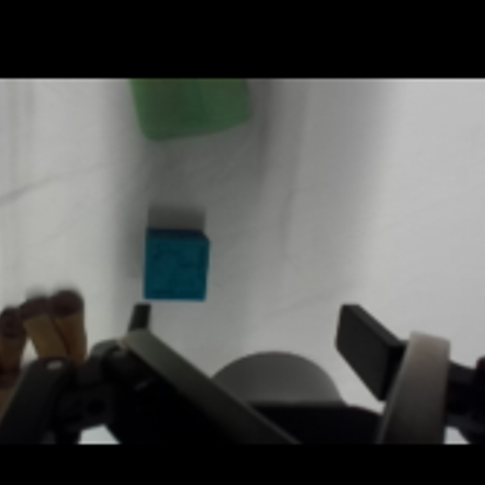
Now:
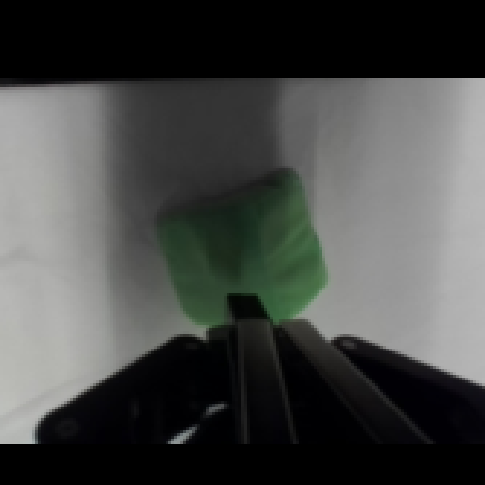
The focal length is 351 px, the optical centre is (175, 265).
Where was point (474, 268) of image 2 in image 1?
[361, 127]
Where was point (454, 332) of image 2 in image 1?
[344, 178]
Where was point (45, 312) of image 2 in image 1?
[35, 115]
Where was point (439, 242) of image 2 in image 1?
[336, 101]
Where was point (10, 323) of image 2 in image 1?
[8, 121]
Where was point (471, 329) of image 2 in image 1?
[357, 177]
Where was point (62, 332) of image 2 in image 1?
[47, 134]
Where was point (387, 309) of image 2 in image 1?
[294, 151]
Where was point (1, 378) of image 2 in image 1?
out of view
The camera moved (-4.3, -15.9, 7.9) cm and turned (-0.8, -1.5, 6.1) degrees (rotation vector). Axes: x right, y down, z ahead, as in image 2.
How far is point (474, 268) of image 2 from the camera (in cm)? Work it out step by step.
Same point in image 1: (361, 127)
Lens distortion: small
With the camera's turn undone = (361, 127) rotated by (0.8, 1.5, -6.1) degrees = (358, 99)
Parallax in y = 99 - 268 = -169 px
Pixels from centre = 99 - 265 = -166 px
Depth = (focal length * move down - pixels from centre * move ahead) / parallax = (351 * (-15.9) - (-166) * 7.9) / (-169) = (-5580.9 - (-1311.4)) / (-169) = -4269.5 / (-169) = 25.3 cm
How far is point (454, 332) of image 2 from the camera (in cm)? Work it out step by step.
Same point in image 1: (344, 178)
Lens distortion: small
With the camera's turn undone = (344, 178) rotated by (0.8, 1.5, -6.1) degrees = (345, 153)
Parallax in y = 153 - 332 = -179 px
Pixels from centre = 153 - 265 = -112 px
Depth = (focal length * move down - pixels from centre * move ahead) / parallax = (351 * (-15.9) - (-112) * 7.9) / (-179) = (-5580.9 - (-884.8)) / (-179) = -4696.1 / (-179) = 26.2 cm
